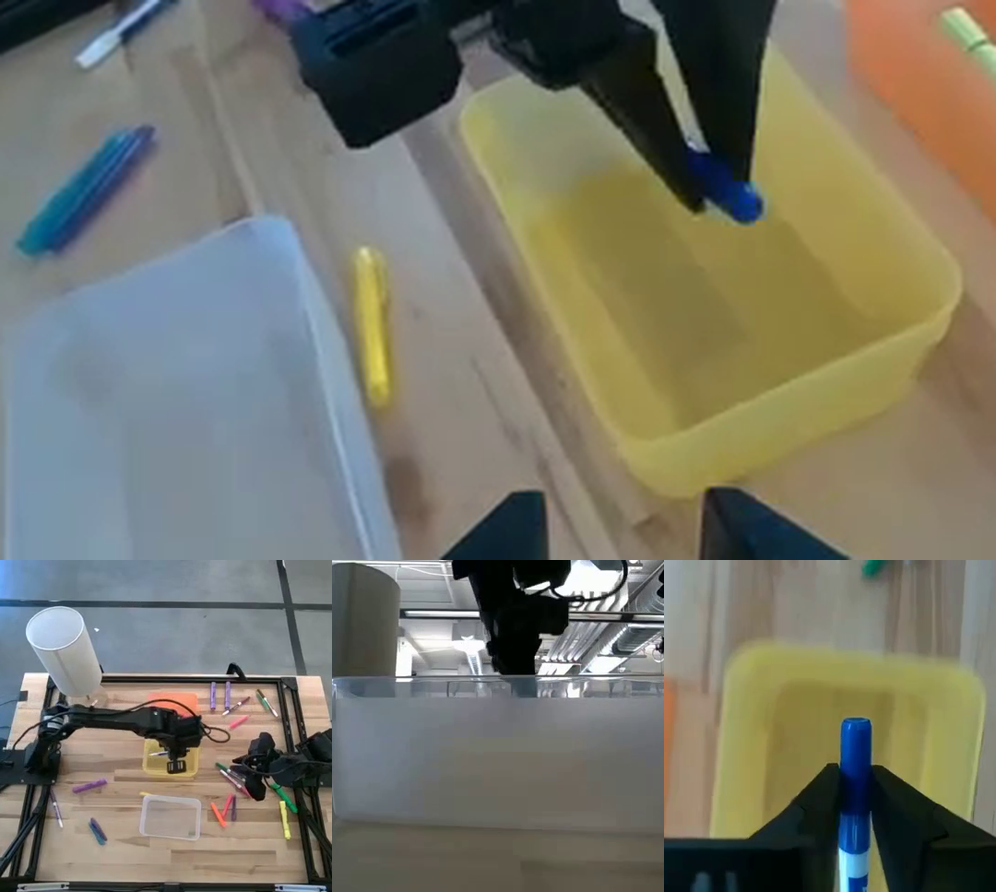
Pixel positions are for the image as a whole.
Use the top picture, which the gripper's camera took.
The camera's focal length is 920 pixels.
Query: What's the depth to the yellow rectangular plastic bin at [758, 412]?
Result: 0.283 m
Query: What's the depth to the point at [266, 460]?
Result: 0.392 m
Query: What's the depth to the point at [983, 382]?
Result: 0.331 m
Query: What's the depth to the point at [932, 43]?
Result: 0.360 m
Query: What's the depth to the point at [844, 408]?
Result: 0.315 m
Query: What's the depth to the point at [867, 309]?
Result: 0.358 m
